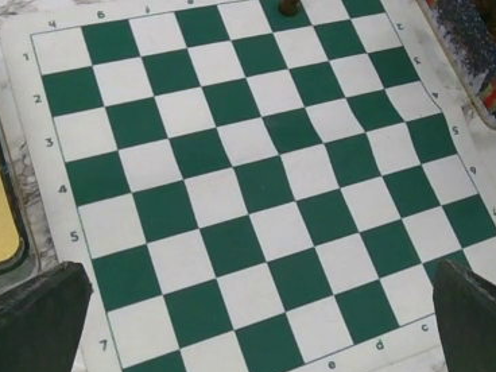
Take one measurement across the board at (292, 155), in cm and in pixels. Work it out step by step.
True span: about 33.0 cm
Edges: (57, 249), (444, 95)
Span in pixels = sqrt((444 - 57)^2 + (249 - 95)^2) = 417 px
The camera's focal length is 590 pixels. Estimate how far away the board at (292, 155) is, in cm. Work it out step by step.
Depth = focal length * true span / span in pixels = 590 * 33.0 / 417 = 46.7 cm
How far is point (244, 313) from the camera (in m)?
0.391
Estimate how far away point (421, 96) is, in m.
0.495
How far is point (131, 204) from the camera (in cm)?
40.3
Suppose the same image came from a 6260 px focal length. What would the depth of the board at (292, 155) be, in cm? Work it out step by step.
Depth = focal length * true span / span in pixels = 6260 * 33.0 / 417 = 495.4 cm
